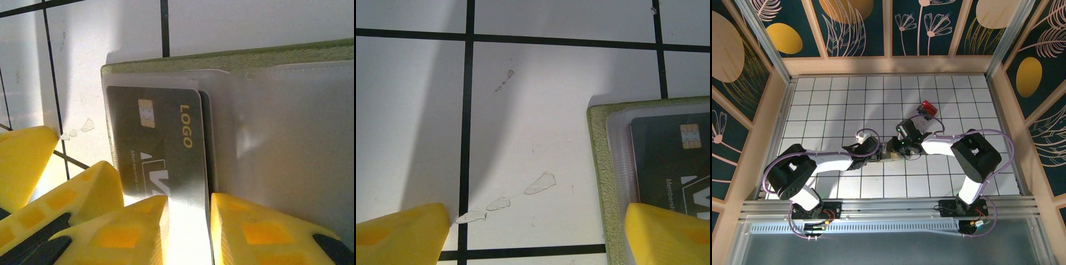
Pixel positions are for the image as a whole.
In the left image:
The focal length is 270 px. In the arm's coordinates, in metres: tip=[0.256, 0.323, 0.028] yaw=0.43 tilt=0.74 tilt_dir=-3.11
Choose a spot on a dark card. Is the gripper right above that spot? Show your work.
Dark card: pixel (160, 140)
Spot straight below the gripper: (202, 200)
Offset right in the image ≈ -0.017 m
Offset up in the image ≈ 0.020 m
Image right, in the arm's axes = (cos(yaw), sin(yaw)) = (cos(0.43), sin(0.43)) = (0.909, 0.417)
Image up, in the arm's axes = (-sin(yaw), cos(yaw)) = (-0.417, 0.909)
Move = offset right · image right + offset up · image up = -0.017 · (0.909, 0.417) + 0.020 · (-0.417, 0.909) = (-0.024, 0.011) m
New position = tip + move = (0.256, 0.323) + (-0.024, 0.011) = (0.232, 0.334) m
Distance to move = √((-0.024)² + 0.011²) = 0.026 m
Lined up (within 0.02 m)? 0.026 ≥ 0.02, so no
